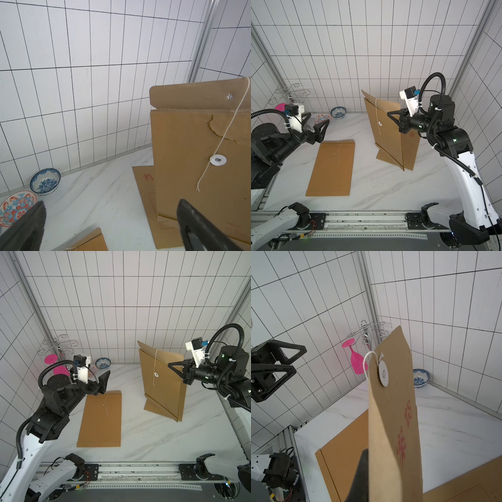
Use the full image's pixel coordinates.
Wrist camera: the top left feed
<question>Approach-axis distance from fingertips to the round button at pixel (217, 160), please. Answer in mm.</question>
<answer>130 millimetres</answer>
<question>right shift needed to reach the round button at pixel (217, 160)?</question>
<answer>Yes</answer>
